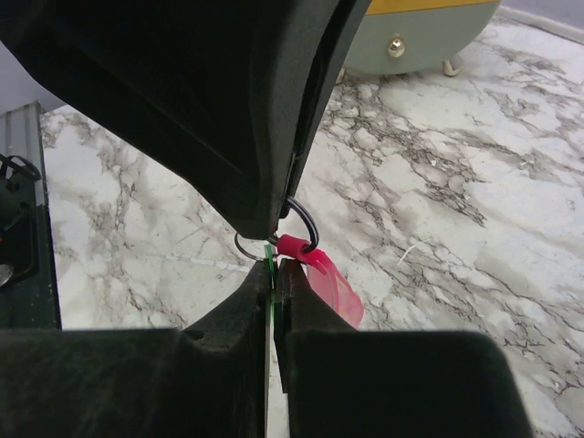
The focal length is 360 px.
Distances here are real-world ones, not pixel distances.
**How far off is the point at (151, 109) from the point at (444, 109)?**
16.7 inches

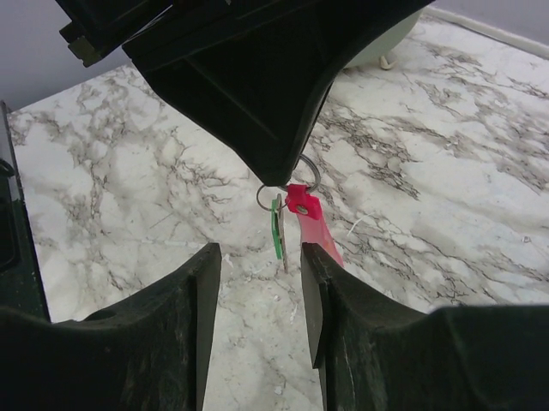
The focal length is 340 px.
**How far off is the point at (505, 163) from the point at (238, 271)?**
12.5 inches

